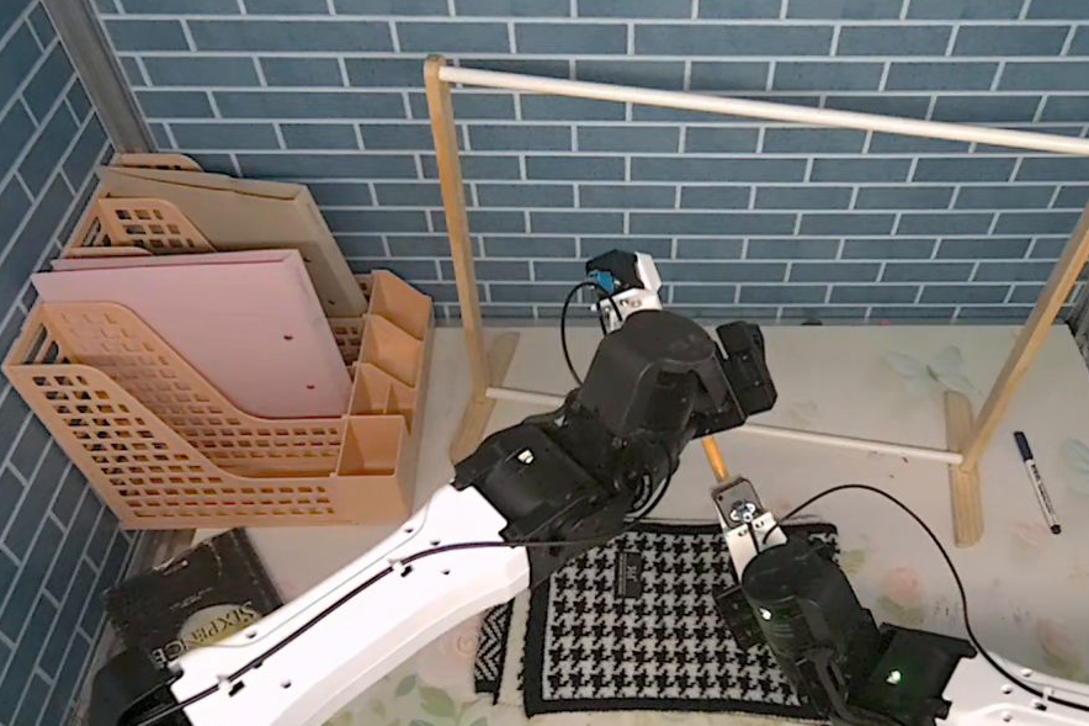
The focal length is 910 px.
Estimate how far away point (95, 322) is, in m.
0.893
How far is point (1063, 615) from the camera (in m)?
0.979
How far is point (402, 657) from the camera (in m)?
0.487
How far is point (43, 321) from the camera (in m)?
0.871
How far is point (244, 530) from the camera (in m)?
1.018
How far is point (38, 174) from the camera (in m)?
0.886
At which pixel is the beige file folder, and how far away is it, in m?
(240, 215), 0.966 m
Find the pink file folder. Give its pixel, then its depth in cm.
(246, 333), 92.9 cm
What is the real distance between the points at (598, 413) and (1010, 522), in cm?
69.9
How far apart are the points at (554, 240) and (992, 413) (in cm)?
56.4
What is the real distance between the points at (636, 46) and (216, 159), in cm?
51.0
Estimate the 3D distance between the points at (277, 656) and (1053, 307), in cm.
74.2
